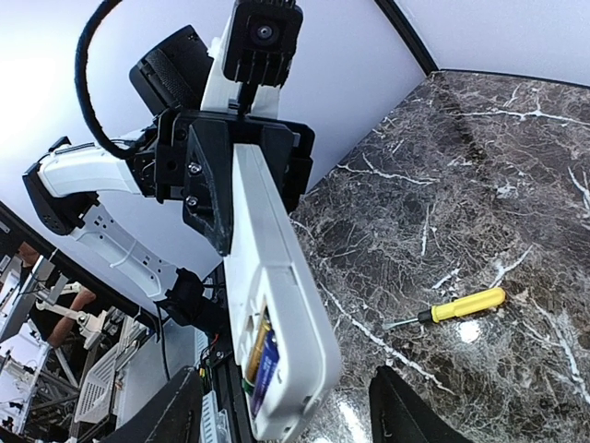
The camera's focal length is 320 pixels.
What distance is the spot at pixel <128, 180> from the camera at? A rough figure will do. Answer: 305 millimeters.
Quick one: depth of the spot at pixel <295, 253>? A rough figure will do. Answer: 93 millimeters.
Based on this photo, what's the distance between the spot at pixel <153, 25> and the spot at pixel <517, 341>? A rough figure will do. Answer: 778 millimeters.
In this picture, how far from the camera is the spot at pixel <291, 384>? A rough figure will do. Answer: 63 millimeters.
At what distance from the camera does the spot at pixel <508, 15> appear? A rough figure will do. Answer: 368 millimeters.
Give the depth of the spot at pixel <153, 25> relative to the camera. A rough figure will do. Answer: 528 millimeters.
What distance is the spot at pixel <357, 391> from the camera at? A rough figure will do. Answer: 325 millimeters.
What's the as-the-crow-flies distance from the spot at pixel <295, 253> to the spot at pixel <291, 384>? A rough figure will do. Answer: 40 millimeters.
